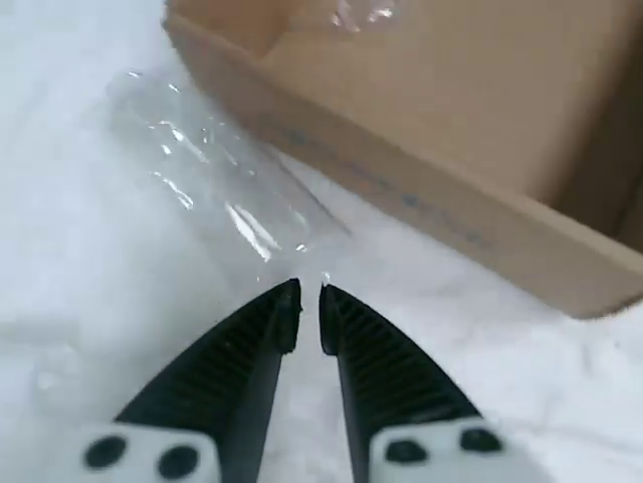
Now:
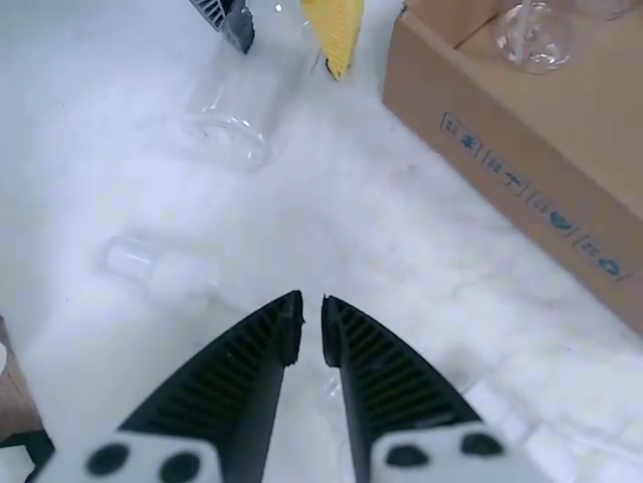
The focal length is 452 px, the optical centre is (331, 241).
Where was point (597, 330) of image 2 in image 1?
[498, 306]
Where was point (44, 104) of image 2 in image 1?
out of view
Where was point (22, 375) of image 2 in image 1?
out of view
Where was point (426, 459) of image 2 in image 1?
on the gripper
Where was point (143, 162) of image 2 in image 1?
out of view
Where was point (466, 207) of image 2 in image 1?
[328, 207]
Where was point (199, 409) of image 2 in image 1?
on the gripper
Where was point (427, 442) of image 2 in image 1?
on the gripper
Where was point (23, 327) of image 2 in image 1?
out of view
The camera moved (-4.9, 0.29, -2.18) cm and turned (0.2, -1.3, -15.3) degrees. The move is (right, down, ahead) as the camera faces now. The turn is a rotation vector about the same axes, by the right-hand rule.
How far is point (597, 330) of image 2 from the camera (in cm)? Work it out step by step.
Same point in image 1: (498, 306)
Lens distortion: small
Without the rotation = (498, 306) rotated by (-0.2, 1.3, 15.3) degrees = (486, 352)
Disparity in x = 486 - 597 = -111 px
Pixels from centre = 486 - 331 = 155 px
Depth = (focal length · move right - pixels from centre · move ahead) / disparity = (452 · (-4.9) - 155 · (-2.18)) / (-111) = (-2214.8 - (-337.9)) / (-111) = -1876.9 / (-111) = 16.9 cm
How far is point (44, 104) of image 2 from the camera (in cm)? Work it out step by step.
Same point in image 1: out of view, so can't triangulate
Estimated depth ≈ 20.6 cm
